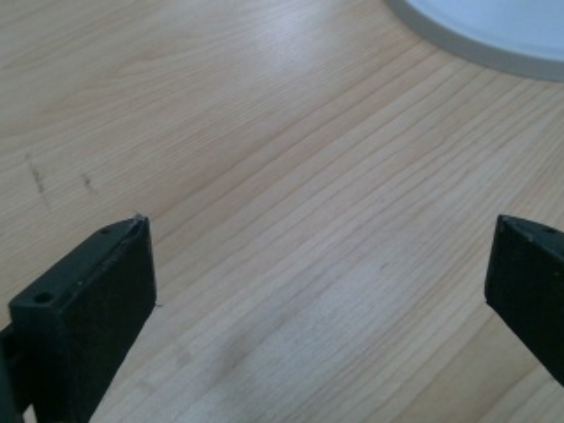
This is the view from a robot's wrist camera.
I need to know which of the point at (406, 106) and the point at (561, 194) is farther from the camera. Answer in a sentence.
Looking at the point at (406, 106) and the point at (561, 194), the one further back is the point at (406, 106).
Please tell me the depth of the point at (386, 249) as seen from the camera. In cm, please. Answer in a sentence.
The distance between the camera and the point at (386, 249) comes out to 16.1 cm.
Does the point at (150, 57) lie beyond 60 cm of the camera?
no
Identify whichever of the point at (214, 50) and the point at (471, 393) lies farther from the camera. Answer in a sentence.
Between the point at (214, 50) and the point at (471, 393), the object deeper in the scene is the point at (214, 50).
